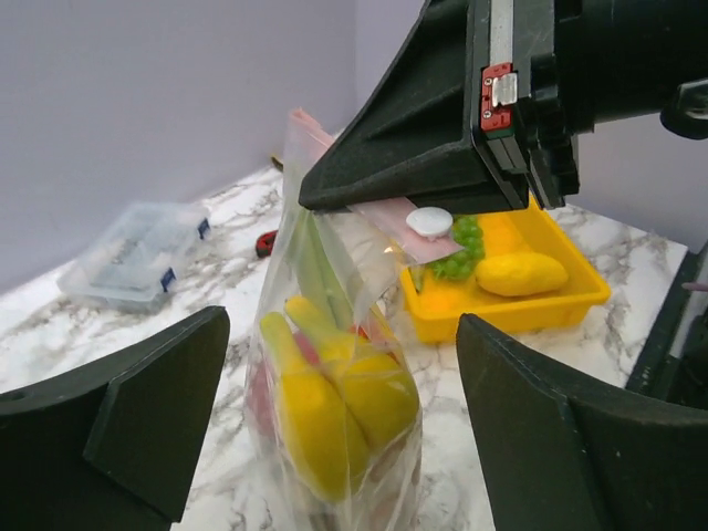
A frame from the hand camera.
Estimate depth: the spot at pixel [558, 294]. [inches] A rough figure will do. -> 23
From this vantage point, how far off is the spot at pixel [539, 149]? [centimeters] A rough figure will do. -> 12
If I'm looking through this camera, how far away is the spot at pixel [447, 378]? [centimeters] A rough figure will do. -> 50
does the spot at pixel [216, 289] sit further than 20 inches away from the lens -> yes
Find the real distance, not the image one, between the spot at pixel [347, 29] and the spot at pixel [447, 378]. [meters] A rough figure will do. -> 0.75
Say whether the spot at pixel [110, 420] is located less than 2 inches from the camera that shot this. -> no
